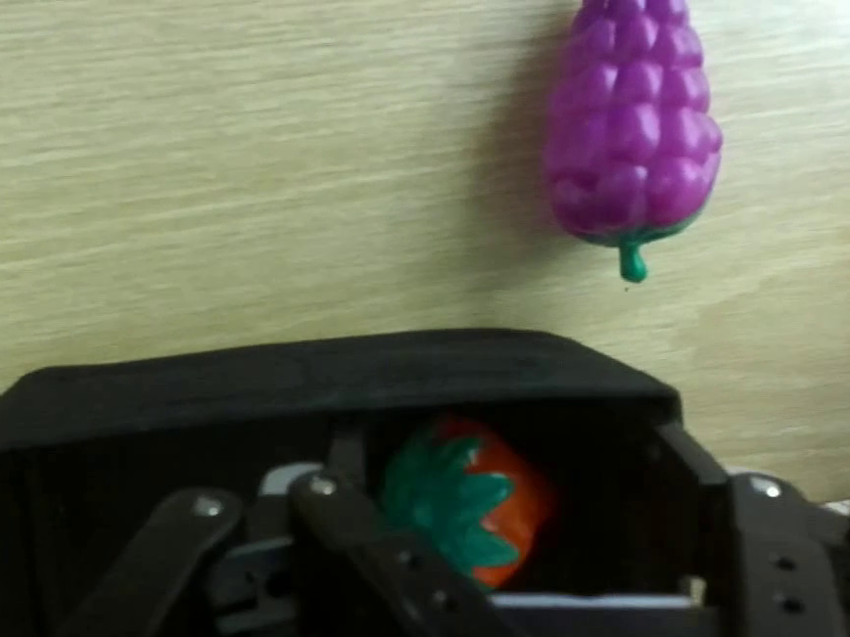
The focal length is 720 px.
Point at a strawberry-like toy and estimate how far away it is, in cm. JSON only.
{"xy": [632, 153], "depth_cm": 17.5}
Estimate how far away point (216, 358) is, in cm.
20.6
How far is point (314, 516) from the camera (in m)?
0.108
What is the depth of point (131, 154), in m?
0.201
